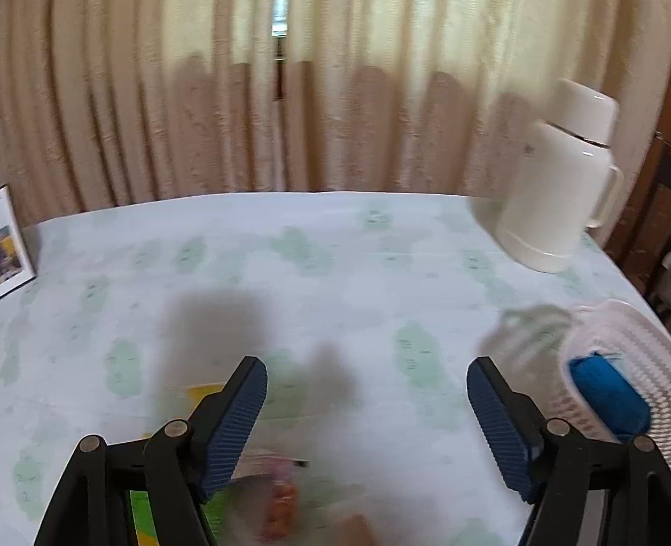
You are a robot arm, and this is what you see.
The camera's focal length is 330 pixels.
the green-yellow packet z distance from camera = 0.156m
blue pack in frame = yes
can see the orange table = no
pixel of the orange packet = (280, 509)
